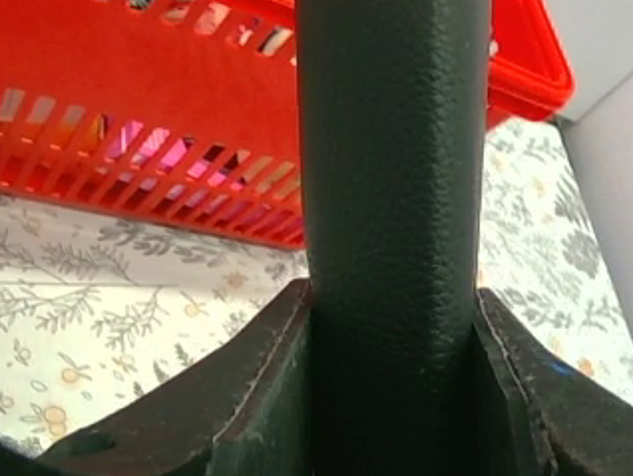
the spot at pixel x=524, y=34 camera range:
0.45 metres
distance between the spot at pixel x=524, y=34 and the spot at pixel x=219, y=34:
0.19 metres
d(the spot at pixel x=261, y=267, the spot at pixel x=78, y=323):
0.14 metres
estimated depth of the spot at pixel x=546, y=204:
0.80 metres
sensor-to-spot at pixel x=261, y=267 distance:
0.56 metres
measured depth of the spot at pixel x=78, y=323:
0.46 metres
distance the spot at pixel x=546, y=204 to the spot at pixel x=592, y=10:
0.21 metres
